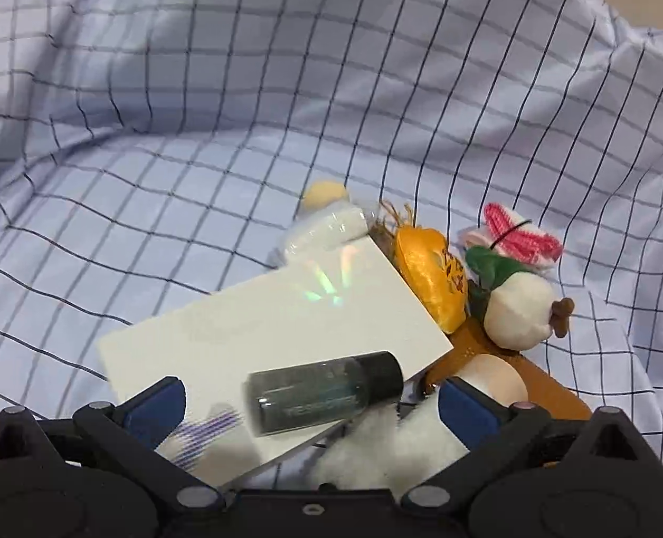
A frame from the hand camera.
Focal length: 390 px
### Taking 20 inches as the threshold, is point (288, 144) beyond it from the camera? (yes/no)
no

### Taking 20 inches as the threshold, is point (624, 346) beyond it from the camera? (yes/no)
no

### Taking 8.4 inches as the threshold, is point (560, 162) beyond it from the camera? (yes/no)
yes

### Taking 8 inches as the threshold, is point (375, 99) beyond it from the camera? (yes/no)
yes

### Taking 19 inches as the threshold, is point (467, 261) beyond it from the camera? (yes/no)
no

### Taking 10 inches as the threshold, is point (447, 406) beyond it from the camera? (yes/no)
no

